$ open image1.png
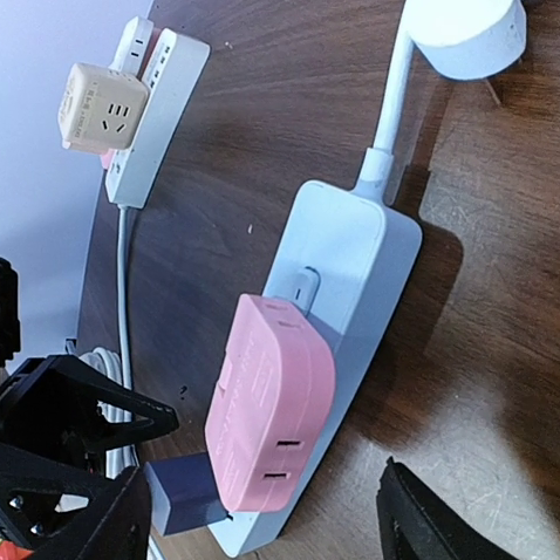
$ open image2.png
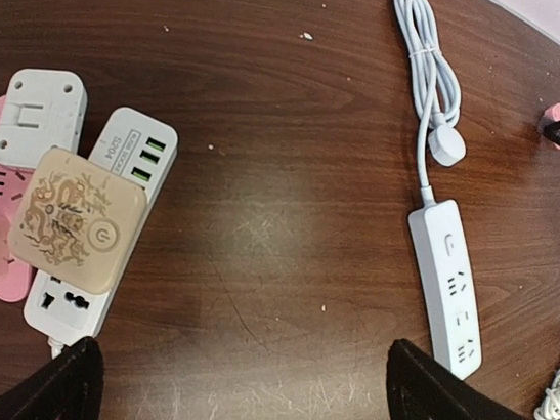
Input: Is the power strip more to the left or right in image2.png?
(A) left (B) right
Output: (B)
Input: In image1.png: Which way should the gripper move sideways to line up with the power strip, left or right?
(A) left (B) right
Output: (A)
